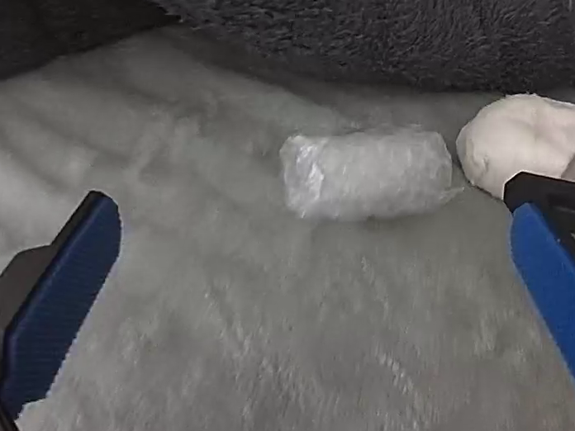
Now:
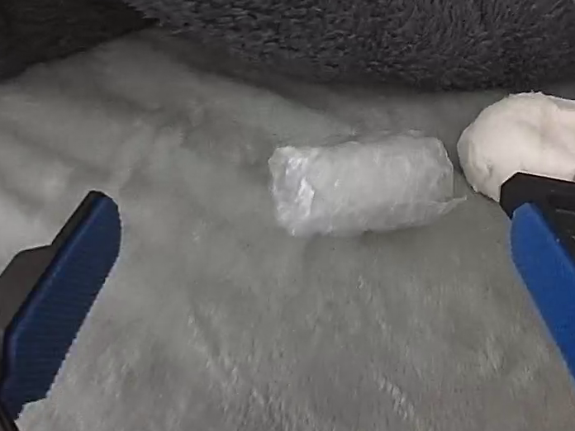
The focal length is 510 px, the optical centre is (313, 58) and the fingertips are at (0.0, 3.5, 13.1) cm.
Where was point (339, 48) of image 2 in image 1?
[347, 47]
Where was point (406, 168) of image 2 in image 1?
[407, 157]
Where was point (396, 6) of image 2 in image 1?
[402, 9]
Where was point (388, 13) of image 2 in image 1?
[394, 16]
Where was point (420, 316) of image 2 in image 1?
[420, 298]
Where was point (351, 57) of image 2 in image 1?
[358, 56]
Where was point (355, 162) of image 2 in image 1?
[361, 150]
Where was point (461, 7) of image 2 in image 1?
[461, 12]
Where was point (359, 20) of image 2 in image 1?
[367, 21]
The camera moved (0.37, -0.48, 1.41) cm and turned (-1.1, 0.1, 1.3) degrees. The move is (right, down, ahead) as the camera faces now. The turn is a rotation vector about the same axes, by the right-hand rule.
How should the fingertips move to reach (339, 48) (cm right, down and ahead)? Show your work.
Match in image 1: (347, 47)
Lens distortion: too large to triangulate
Depth by eye ≈ 20.0 cm
Right of the camera = (x − centre x) × depth / focal length = (339 − 313) × 20.0 / 510 = 1.0 cm
Down from the camera = (y − centre y) × depth / focal length = (48 − 58) × 20.0 / 510 = -0.4 cm
From the fingertips = (right, down, depth) − fingertips = (1.0, -0.4, 20.0) − (0.0, 3.5, 13.1) = (1.0, -3.9, 6.9) cm
Is that point where the fingertips would close? no
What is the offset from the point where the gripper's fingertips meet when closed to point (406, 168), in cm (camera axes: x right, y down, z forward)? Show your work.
Match in image 1: (407, 157)
Lens distortion: small
With the camera's turn undone = (407, 157) rotated by (1.1, -0.1, -1.3) degrees = (408, 145)
Disparity in y = 145 − 168 = -23 px
Pixels from centre = 145 − 58 = 87 px
Depth = (focal length × move down − pixels from centre × move ahead) / disparity = (510 × (-0.48) − 87 × 1.41) / (-23) = (-244.8 − 122.67) / (-23) = -367.47 / (-23) = 16.0 cm
Right of the camera = (x − centre x) × depth / focal length = (406 − 313) × 16.0 / 510 = 2.9 cm
Down from the camera = (y − centre y) × depth / focal length = (168 − 58) × 16.0 / 510 = 3.5 cm
From the fingertips = (right, down, depth) − fingertips = (2.9, 3.5, 16.0) − (0.0, 3.5, 13.1) = (2.9, 0.0, 2.9) cm
Is that point where the fingertips would close? no
